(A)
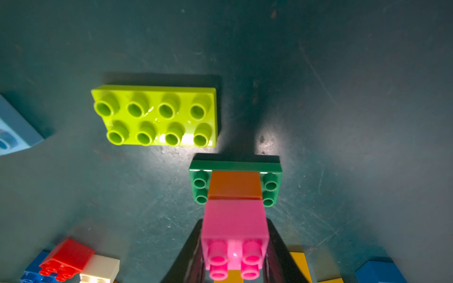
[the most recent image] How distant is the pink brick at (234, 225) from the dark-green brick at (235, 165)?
The distance is about 1.5 inches.
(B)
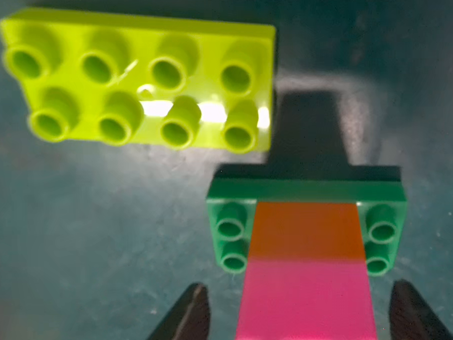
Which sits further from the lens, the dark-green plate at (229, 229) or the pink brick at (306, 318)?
The dark-green plate is farther.
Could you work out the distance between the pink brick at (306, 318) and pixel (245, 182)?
~1.7 inches
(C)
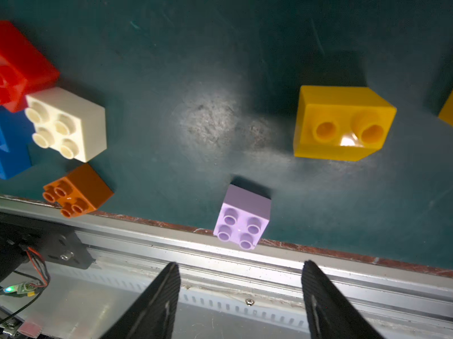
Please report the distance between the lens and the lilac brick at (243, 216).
4.9 inches.
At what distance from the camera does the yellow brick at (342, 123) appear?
Roughly 2.9 inches.
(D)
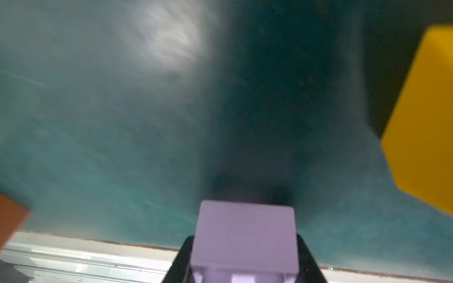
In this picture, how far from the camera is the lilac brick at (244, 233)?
3.3 inches.
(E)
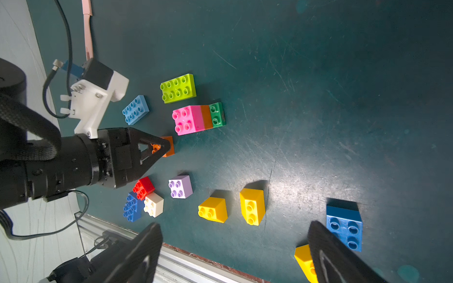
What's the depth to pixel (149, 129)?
13.0 inches from the camera.
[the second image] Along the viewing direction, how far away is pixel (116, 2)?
3.5 inches.
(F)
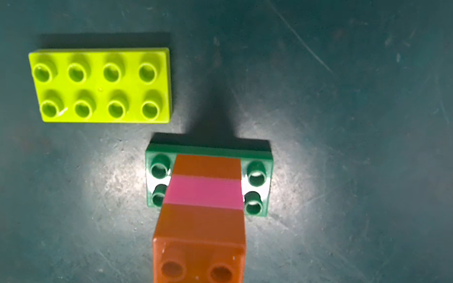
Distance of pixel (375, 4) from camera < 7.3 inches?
Yes
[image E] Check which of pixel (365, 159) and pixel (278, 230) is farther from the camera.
Pixel (278, 230) is the farther one.
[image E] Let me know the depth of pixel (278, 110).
The depth is 7.8 inches.
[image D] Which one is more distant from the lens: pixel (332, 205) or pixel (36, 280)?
Pixel (36, 280) is the farther one.
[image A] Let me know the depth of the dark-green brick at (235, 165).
The depth is 4.3 inches.
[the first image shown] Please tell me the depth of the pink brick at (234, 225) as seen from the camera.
About 3.1 inches.
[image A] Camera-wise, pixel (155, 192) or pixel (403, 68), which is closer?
Pixel (403, 68), it seems.
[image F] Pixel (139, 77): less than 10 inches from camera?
Yes
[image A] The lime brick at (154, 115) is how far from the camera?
That's 3.5 inches.
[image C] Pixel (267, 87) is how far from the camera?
3.9 inches from the camera.
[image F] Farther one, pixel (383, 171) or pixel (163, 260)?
Pixel (383, 171) is more distant.
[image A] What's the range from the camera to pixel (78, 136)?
Around 4.4 inches.
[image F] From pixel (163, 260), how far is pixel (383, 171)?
About 4.9 inches.
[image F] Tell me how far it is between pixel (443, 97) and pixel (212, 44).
approx 4.2 inches
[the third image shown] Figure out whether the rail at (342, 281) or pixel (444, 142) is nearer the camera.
That would be pixel (444, 142).
